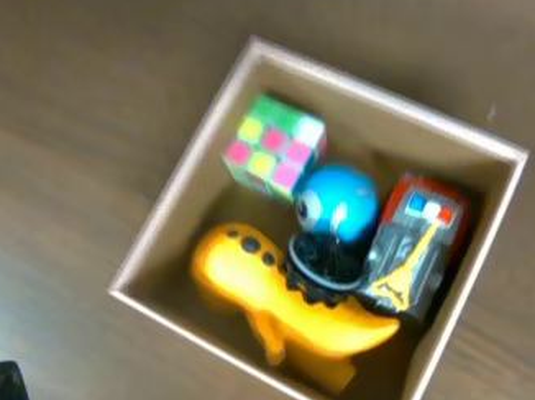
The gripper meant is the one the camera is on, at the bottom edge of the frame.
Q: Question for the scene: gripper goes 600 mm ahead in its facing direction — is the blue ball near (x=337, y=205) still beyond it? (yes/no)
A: no
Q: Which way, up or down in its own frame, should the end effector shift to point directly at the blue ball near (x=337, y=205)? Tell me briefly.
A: Shift down.
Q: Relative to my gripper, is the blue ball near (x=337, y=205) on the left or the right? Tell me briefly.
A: Pretty sure it's right.
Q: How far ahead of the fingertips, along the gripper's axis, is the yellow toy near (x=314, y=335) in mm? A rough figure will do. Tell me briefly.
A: The yellow toy near (x=314, y=335) is 200 mm ahead.
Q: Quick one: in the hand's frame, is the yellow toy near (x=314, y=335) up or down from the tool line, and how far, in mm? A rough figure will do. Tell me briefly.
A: Move 150 mm down.
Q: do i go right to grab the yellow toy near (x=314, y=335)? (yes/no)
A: yes
